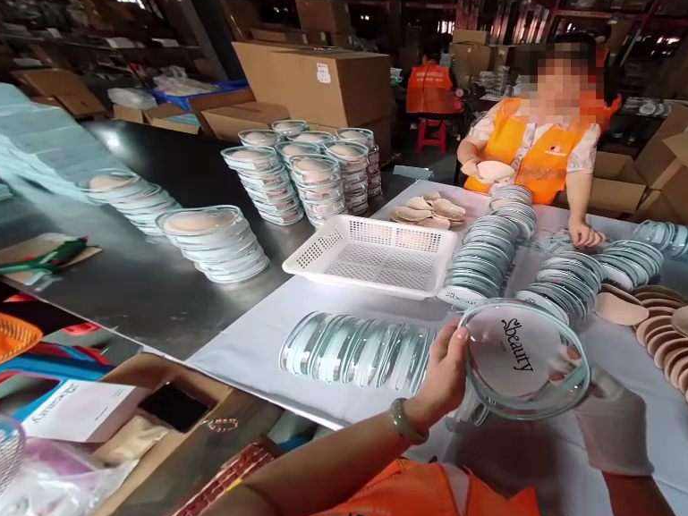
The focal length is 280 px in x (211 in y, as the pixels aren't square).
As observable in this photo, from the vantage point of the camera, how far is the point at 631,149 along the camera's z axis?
2328mm

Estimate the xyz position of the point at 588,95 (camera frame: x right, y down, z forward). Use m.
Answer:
(1.894, -1.734, 1.677)

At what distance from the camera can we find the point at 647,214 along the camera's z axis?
1.406 meters

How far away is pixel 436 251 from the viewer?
0.895 m

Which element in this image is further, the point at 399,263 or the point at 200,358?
the point at 399,263

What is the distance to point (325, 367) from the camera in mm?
599

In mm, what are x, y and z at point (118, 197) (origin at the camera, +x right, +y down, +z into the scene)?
(-657, -256, 1131)

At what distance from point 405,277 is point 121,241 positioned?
1.131 m

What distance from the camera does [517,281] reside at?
0.735 metres

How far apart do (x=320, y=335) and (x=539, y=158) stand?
39.93 inches

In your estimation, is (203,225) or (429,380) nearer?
(429,380)

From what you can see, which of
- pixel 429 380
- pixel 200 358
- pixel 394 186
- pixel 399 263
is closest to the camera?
pixel 429 380

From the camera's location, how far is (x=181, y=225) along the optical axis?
0.836m

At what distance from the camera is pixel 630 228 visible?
823 mm

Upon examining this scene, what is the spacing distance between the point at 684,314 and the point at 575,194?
567mm

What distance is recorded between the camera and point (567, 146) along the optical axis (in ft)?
2.461

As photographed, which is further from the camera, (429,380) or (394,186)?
(394,186)

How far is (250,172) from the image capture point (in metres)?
1.012

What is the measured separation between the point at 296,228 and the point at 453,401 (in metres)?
1.051

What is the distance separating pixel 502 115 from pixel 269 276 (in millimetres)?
1079

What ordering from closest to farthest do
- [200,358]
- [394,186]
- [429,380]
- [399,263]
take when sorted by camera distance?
[429,380]
[200,358]
[399,263]
[394,186]

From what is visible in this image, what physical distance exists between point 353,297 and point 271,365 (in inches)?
9.80

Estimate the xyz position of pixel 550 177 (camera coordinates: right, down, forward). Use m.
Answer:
(0.771, -0.406, 0.883)
